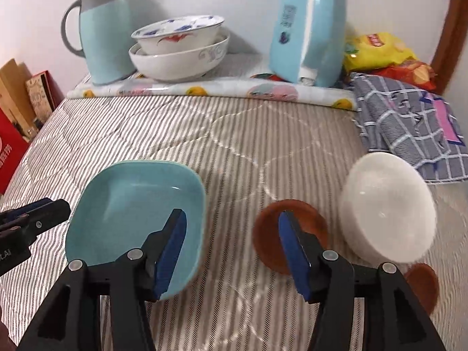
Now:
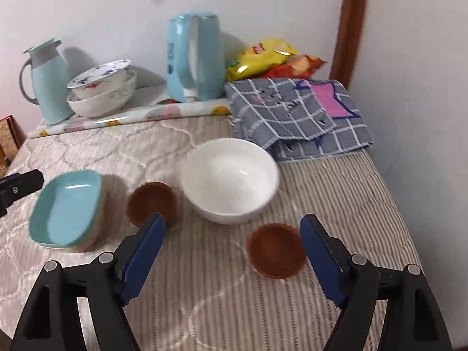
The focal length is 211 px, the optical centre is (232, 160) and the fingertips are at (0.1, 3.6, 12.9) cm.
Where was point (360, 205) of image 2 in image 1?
[459, 240]
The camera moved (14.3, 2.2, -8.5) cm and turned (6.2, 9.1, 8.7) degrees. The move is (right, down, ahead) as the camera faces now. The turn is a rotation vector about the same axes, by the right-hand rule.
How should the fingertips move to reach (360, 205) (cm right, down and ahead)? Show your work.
In image 1: (459, 240)
Lens distortion: too large to triangulate
Depth ~ 28.8 cm
Right of the camera ~ 20.6 cm
Down from the camera ~ 7.2 cm
Offset = (right, down, depth) - fingertips = (20.6, 7.2, 28.8) - (0.1, 3.6, 12.9) = (20.5, 3.6, 15.9) cm
Is that point where the fingertips would close? no
